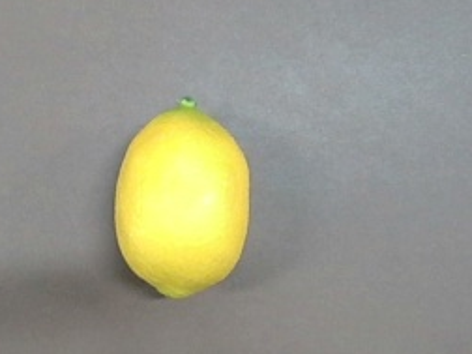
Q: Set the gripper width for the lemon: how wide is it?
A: approx. 5.9 cm
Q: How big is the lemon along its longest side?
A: approx. 9.2 cm
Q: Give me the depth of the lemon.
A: approx. 31.6 cm
